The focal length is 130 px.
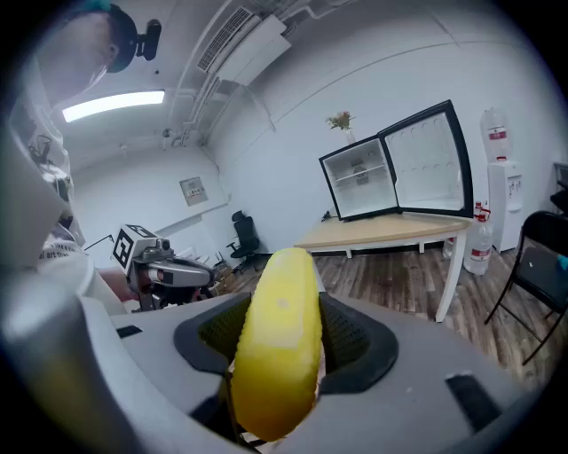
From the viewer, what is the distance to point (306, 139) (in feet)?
4.877

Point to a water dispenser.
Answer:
(495,169)

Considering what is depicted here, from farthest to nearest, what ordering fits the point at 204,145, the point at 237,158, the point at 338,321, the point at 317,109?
the point at 204,145 → the point at 237,158 → the point at 317,109 → the point at 338,321

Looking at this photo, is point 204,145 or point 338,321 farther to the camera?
point 204,145

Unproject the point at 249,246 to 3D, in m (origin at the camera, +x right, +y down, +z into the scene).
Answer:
(-0.702, 0.404, 2.636)

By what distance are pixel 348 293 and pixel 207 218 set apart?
268.9 cm

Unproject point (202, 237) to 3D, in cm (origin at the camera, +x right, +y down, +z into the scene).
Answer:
(-158.8, 19.9, 236.2)

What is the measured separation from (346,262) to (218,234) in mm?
2410

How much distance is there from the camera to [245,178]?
2.332m

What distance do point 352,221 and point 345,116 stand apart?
751 millimetres

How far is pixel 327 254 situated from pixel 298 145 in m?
1.592

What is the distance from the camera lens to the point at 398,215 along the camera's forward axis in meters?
0.655

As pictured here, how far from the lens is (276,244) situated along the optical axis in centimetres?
251.0

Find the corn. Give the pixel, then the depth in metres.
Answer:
[279,346], 0.066 metres

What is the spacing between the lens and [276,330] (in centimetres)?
7.2

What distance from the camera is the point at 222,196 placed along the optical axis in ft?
9.082

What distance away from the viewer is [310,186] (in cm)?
171.0

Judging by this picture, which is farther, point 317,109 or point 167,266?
point 317,109

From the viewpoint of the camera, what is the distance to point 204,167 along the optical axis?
99.39 inches
